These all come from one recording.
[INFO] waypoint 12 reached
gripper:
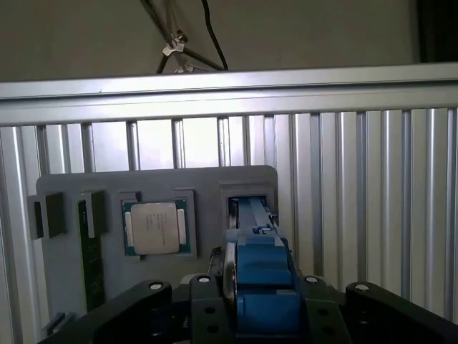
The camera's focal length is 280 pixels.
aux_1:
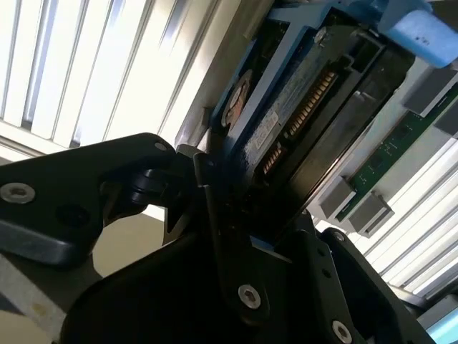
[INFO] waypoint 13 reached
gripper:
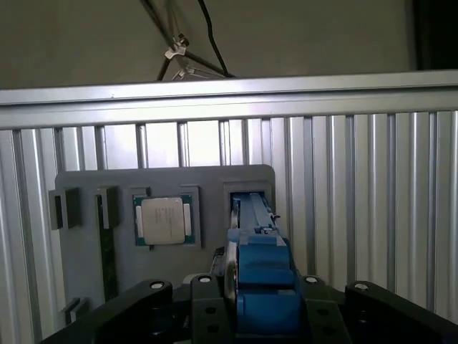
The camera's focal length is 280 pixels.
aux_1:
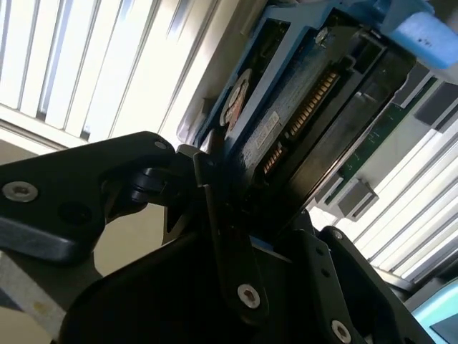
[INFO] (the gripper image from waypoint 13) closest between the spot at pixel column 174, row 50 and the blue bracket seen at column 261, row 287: blue bracket seen at column 261, row 287
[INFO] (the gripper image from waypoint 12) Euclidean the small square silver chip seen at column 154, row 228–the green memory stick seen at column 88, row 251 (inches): 2.1
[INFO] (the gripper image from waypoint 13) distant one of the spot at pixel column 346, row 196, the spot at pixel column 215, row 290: spot at pixel column 346, row 196
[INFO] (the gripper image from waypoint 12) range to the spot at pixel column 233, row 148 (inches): 9.6
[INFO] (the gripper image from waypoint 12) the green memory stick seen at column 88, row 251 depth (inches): 8.7
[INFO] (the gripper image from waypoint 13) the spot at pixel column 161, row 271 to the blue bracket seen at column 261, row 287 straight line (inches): 7.1
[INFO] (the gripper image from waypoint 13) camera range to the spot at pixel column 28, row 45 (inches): 41.9
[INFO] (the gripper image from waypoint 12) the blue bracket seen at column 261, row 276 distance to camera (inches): 4.3
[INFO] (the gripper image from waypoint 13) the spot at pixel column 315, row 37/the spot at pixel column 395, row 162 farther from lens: spot at pixel column 315, row 37
